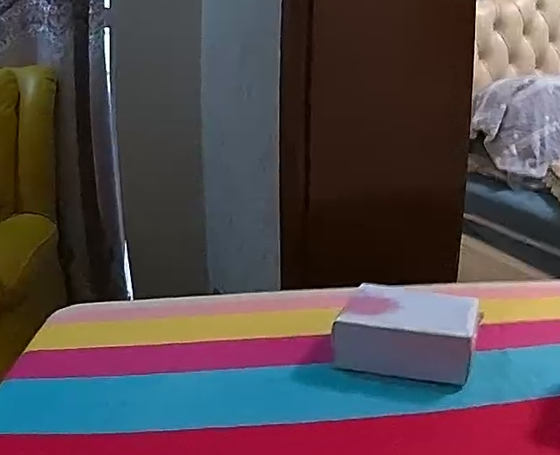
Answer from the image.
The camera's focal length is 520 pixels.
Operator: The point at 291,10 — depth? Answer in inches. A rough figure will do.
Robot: 25 in
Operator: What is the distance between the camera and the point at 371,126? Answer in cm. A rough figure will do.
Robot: 69 cm
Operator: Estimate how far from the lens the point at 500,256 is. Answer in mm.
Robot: 1513 mm
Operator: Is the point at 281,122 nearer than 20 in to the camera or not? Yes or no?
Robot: no
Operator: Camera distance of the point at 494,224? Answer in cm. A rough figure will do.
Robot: 155 cm
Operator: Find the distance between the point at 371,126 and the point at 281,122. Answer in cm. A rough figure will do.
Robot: 12 cm
